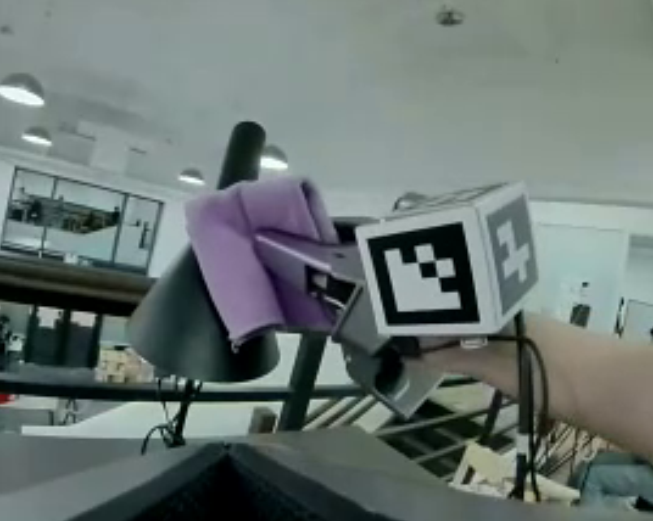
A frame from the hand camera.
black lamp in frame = Yes.
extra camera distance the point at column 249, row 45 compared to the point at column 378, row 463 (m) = 2.92
